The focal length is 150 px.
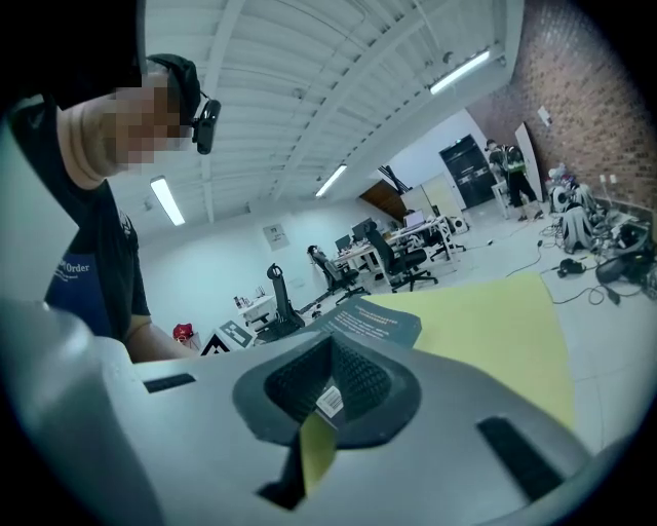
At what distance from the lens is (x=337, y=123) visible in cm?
221.2

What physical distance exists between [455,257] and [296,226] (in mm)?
3574

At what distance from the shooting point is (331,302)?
333.0 cm

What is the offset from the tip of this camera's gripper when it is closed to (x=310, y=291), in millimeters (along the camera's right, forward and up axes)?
(-467, 3628, -746)

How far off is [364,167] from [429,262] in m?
2.945

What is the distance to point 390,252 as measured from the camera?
7.051 ft

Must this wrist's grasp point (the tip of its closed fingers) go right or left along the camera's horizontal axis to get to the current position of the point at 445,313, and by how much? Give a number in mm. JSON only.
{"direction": "right", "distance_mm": 273}

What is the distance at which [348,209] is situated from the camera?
5.169 meters

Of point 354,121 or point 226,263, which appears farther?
point 226,263

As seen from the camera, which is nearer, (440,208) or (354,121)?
(354,121)

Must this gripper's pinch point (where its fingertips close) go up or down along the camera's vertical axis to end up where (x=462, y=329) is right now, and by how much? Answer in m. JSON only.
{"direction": "down", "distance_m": 0.082}

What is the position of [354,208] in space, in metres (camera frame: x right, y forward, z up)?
(0.876, 5.312, 1.791)

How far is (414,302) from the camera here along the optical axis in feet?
1.395

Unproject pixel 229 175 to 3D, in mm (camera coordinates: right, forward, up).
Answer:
(-1743, 2232, 1449)

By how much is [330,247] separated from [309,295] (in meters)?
1.488

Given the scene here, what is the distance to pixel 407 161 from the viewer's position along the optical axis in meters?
6.094

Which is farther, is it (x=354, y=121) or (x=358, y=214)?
(x=358, y=214)

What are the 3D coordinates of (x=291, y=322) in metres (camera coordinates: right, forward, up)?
(-0.410, 1.545, -0.669)

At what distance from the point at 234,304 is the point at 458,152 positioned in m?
9.949

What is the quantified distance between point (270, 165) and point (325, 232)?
2.331 metres

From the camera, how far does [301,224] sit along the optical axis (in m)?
4.076

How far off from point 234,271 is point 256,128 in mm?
2669

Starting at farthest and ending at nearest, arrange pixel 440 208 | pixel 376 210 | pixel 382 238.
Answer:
pixel 376 210, pixel 440 208, pixel 382 238

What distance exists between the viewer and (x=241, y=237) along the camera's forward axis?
3.239 meters

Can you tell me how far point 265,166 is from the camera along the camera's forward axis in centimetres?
256.2

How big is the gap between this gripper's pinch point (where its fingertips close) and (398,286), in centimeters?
233.4

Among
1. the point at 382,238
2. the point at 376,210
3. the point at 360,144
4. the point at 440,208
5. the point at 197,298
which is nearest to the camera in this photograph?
the point at 382,238
